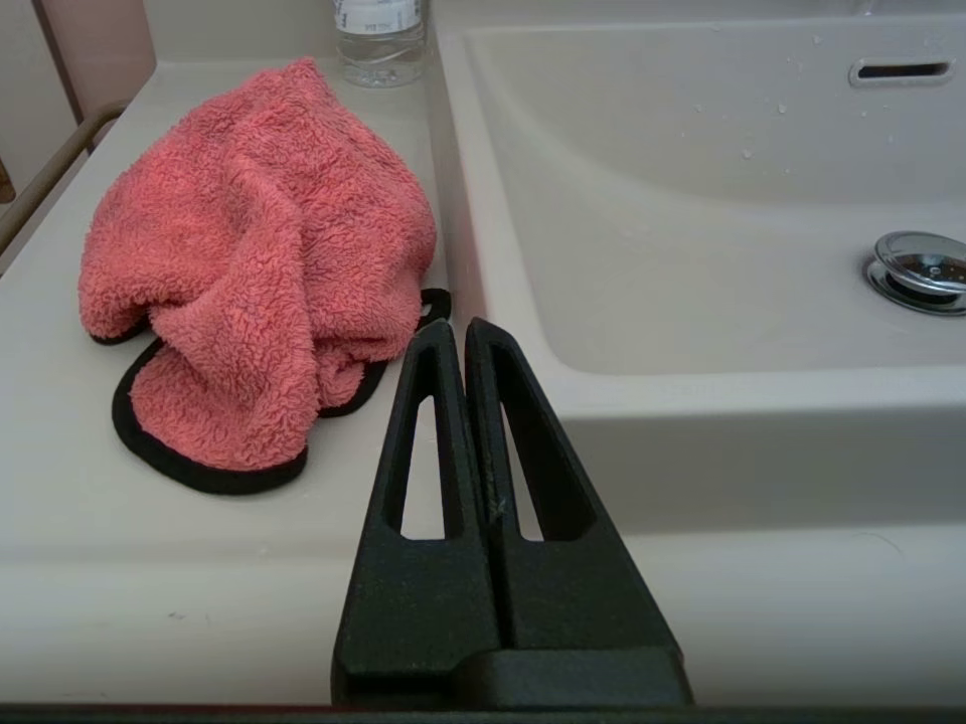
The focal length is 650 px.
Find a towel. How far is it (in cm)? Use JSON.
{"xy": [255, 261], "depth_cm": 21.2}
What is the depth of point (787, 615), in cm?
18.6
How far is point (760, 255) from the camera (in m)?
0.430
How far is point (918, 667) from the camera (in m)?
0.185
